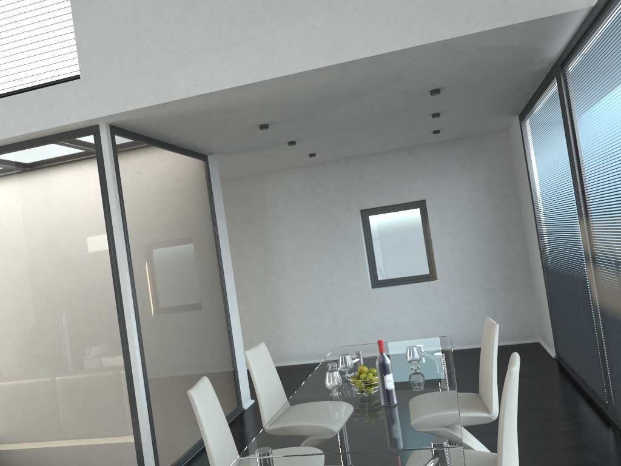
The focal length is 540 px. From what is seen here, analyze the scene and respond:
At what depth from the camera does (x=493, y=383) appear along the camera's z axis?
3.16m

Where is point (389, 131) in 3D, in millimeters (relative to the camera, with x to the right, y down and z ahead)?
(855, -1098, 5813)

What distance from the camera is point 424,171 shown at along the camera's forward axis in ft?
23.2

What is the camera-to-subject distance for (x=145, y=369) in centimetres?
400

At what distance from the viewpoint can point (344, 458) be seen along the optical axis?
83.3 inches

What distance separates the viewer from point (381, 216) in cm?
744

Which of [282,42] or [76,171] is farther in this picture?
[76,171]

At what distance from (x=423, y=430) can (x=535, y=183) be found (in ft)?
13.3

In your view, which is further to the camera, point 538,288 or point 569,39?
point 538,288

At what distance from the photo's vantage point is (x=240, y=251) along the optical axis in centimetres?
769

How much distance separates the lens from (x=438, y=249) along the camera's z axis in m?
7.05

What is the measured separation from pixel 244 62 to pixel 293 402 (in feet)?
7.08

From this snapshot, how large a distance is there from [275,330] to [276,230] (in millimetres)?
1418

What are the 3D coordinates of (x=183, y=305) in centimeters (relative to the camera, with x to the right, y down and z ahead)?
(-111, 63, 471)

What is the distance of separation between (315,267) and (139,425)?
388 centimetres

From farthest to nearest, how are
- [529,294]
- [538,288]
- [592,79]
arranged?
[529,294], [538,288], [592,79]

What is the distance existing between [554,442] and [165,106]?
3575mm

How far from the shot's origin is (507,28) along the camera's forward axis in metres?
3.20

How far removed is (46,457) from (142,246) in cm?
175

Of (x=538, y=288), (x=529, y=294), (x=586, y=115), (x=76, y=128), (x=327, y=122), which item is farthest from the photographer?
(x=529, y=294)

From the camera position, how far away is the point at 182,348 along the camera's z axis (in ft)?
15.1

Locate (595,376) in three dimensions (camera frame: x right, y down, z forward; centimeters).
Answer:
(226, 114, 427)

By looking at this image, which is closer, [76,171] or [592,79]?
[592,79]
